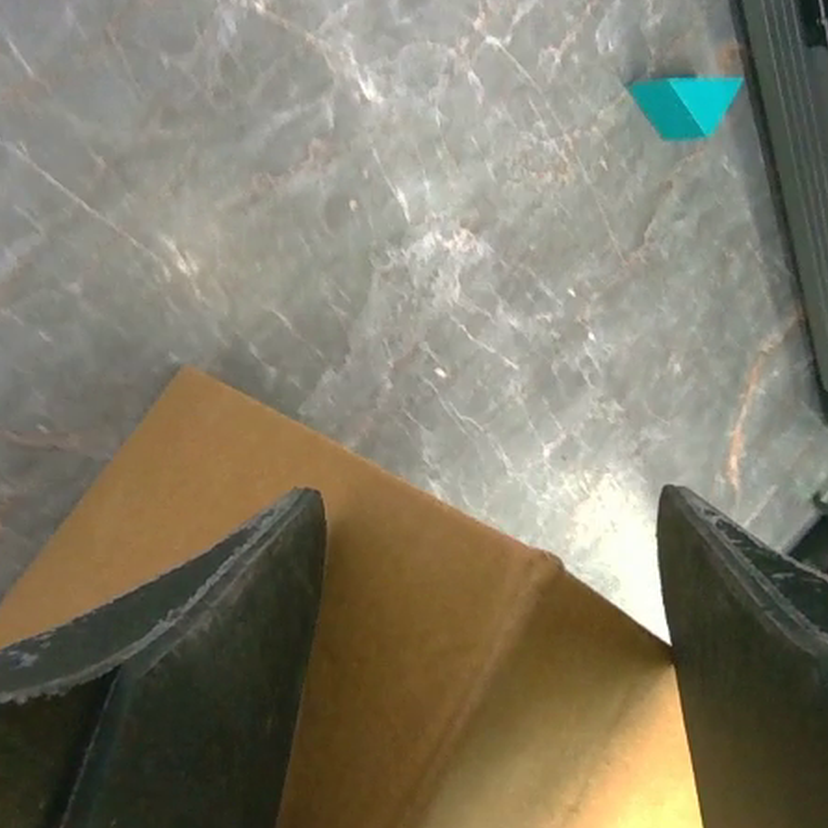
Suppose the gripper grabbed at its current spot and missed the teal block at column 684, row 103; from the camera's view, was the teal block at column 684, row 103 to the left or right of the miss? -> right
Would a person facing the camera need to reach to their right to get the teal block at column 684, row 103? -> no
